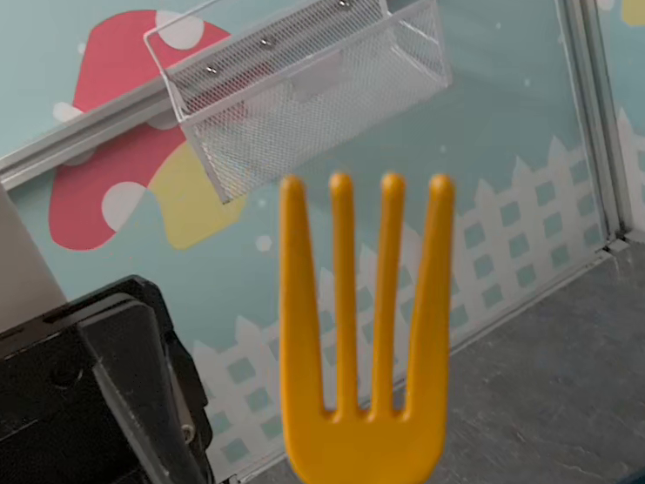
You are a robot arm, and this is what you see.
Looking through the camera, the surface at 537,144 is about 79.1 centimetres away.
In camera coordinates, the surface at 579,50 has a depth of 74.9 centimetres.
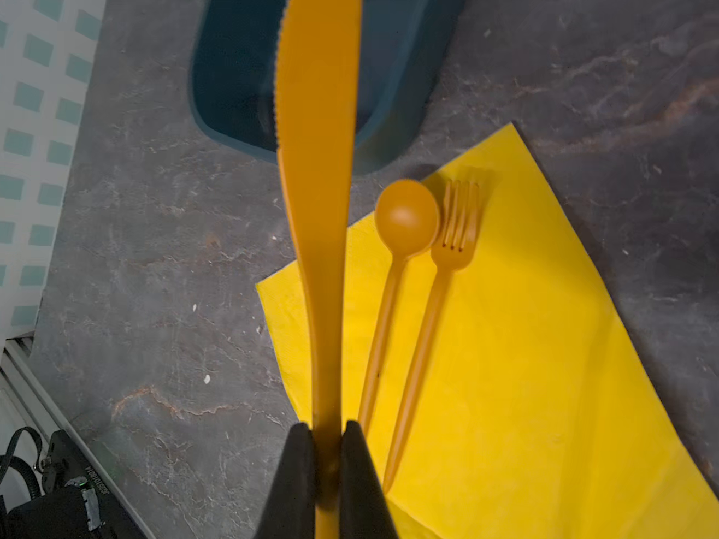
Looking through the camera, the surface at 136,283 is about 36.8 centimetres away.
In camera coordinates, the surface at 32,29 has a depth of 43.0 centimetres.
